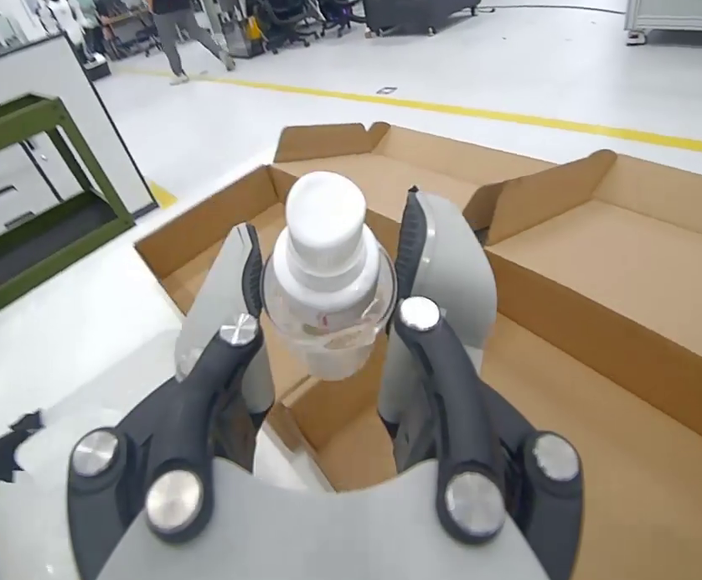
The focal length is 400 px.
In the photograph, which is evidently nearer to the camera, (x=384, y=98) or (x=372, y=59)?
(x=384, y=98)

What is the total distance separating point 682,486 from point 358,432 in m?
0.219

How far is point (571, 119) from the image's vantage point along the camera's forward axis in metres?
1.664

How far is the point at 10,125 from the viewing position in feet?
2.454

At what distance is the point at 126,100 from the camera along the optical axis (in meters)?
3.679

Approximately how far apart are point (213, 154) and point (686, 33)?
286.0 cm

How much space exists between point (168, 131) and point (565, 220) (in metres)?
3.041

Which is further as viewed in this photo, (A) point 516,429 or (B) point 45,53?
(B) point 45,53

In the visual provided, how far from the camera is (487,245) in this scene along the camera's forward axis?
1.133 ft

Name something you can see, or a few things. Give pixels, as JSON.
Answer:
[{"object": "white cap", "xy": [325, 266]}]

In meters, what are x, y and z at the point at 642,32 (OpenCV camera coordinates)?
(1.754, -1.518, 2.130)

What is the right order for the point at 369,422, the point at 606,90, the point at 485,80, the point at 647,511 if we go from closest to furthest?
the point at 647,511 → the point at 369,422 → the point at 606,90 → the point at 485,80

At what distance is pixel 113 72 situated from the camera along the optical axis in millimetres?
4666

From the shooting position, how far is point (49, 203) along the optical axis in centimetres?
173.7

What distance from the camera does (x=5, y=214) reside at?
1647 mm

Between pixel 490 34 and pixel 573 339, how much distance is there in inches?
123.36

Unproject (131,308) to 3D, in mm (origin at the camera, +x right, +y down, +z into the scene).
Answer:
(-283, 24, 510)

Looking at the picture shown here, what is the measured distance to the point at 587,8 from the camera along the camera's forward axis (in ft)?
8.570
